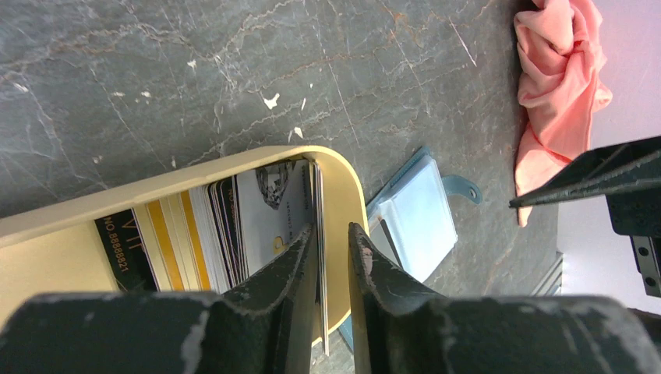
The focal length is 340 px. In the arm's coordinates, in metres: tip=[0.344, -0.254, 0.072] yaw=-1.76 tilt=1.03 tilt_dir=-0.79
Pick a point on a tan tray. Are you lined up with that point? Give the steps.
Tan tray: pixel (49, 262)
Going straight down, the gripper lands at: (285, 219)
Offset right in the image ≈ -0.094 m
Offset up in the image ≈ -0.008 m
Image right, in the arm's axes = (cos(yaw), sin(yaw)) = (cos(-1.76), sin(-1.76)) = (-0.188, -0.982)
Image up, in the arm's axes = (-sin(yaw), cos(yaw)) = (0.982, -0.188)
Move = offset right × image right + offset up × image up = -0.094 × (-0.188, -0.982) + (-0.008) × (0.982, -0.188) = (0.010, 0.094) m
Target = tip + move = (0.344, -0.254) + (0.010, 0.094) = (0.354, -0.160) m
Length of the move = √(0.010² + 0.094²) = 0.095 m
Lined up (within 0.02 m)? 0.095 ≥ 0.02, so no
